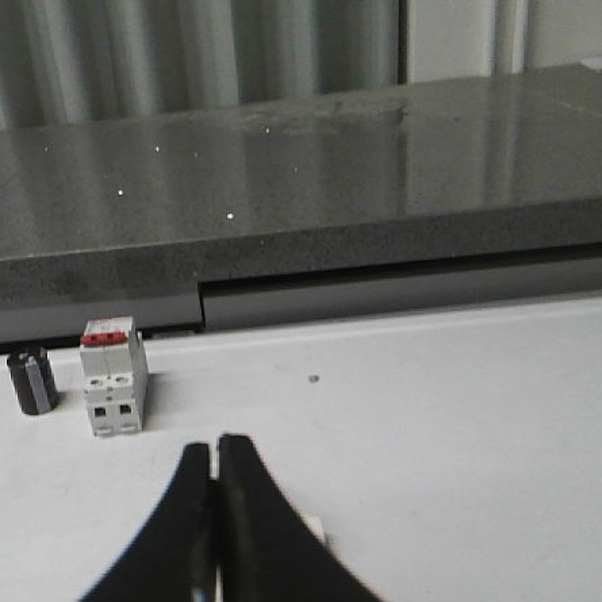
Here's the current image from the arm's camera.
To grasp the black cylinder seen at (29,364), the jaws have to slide left.
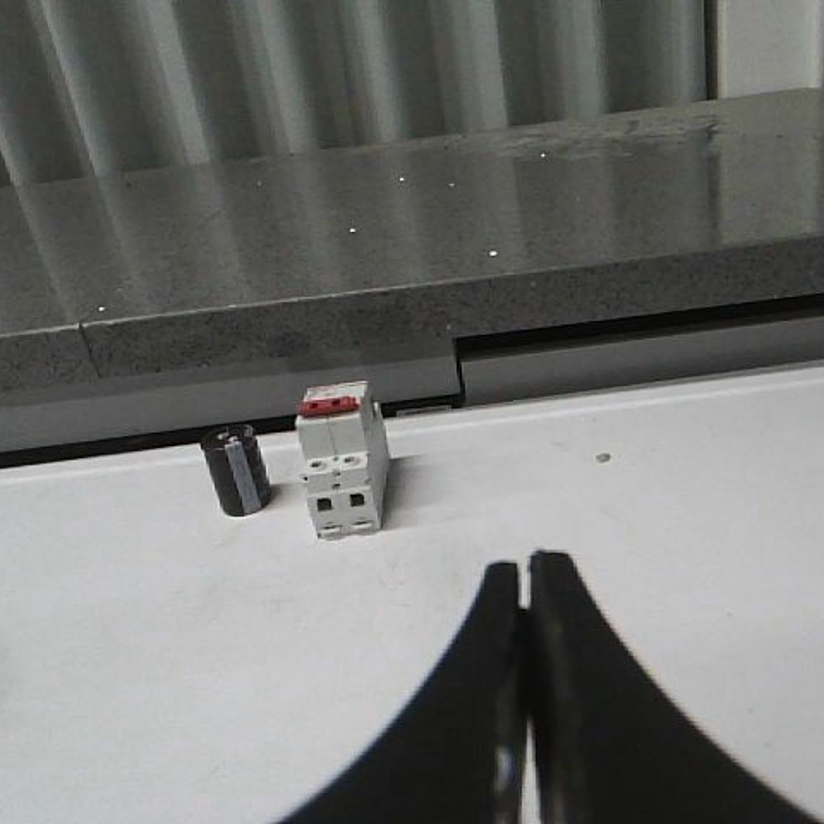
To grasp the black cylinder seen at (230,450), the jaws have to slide left.
